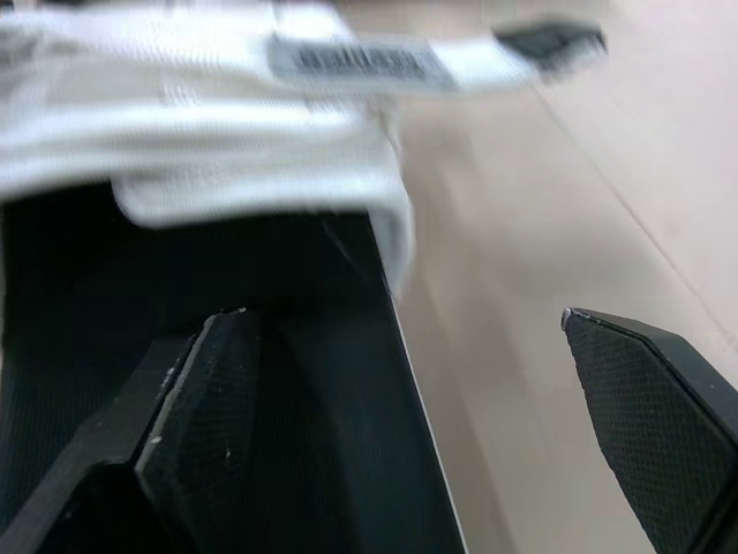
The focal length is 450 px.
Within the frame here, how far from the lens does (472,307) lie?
17.7 cm

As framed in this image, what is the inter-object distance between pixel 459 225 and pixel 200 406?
0.525ft

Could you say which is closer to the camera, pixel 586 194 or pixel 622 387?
pixel 622 387

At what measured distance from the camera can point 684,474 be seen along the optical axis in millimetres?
63

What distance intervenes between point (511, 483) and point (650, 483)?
6.6cm

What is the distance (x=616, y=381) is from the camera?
0.265 feet

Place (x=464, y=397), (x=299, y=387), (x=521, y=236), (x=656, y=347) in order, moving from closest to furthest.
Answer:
(x=656, y=347), (x=299, y=387), (x=464, y=397), (x=521, y=236)

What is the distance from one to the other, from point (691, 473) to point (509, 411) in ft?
0.288

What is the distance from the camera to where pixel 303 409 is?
0.099 meters

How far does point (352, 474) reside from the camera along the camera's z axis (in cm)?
9.4

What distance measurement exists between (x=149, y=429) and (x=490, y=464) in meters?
0.106

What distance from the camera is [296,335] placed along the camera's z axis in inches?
4.23

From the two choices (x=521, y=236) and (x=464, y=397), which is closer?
(x=464, y=397)

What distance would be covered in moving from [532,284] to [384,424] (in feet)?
0.373

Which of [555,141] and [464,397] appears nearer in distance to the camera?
[464,397]

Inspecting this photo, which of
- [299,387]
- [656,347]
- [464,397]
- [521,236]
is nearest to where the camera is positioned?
[656,347]

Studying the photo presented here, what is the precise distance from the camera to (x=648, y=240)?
21.9cm

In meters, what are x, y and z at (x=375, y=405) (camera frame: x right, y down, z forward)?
(0.001, 0.028, 0.103)

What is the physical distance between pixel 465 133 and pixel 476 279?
0.103 m

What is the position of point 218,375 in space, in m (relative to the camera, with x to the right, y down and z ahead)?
(-0.024, 0.015, 0.072)

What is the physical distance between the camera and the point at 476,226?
206 millimetres

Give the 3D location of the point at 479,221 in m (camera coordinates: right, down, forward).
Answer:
(0.050, -0.027, 0.210)

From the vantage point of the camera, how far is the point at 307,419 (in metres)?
0.098
